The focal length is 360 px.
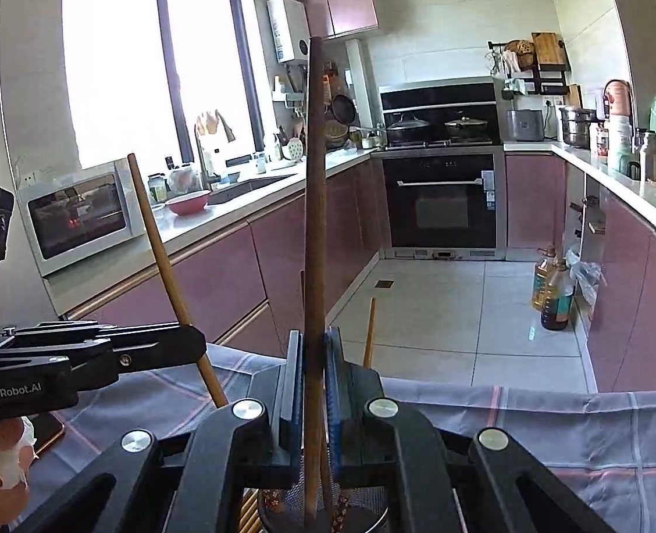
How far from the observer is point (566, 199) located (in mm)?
1633

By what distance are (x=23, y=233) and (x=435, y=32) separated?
2.769 m

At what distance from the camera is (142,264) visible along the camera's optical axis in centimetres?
81.3

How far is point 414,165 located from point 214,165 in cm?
124.7

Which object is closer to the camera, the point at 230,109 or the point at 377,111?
the point at 230,109

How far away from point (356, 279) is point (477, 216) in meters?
0.886

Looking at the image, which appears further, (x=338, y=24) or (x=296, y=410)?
(x=338, y=24)

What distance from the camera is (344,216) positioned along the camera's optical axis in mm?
1999

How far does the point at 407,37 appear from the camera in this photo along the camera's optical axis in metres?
2.280

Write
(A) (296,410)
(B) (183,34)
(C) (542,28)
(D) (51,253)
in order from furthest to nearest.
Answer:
(C) (542,28)
(B) (183,34)
(D) (51,253)
(A) (296,410)

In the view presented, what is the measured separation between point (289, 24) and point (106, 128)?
1.535m

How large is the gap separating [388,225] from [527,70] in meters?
1.578

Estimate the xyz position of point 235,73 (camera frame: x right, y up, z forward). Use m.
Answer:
(-0.605, 1.287, 2.080)

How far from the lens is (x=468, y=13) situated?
2006 millimetres

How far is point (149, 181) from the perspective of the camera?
142.8cm

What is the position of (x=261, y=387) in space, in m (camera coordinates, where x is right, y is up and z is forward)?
(-0.017, -0.032, 0.088)

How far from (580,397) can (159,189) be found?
161.9cm

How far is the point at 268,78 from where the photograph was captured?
7.043 ft

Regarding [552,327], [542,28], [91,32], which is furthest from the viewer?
[542,28]

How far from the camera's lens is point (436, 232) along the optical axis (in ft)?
7.634

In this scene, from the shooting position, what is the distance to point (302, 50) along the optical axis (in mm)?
2241

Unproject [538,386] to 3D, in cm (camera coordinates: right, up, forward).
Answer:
(83.4, -47.8, 117.7)

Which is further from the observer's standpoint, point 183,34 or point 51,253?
point 183,34
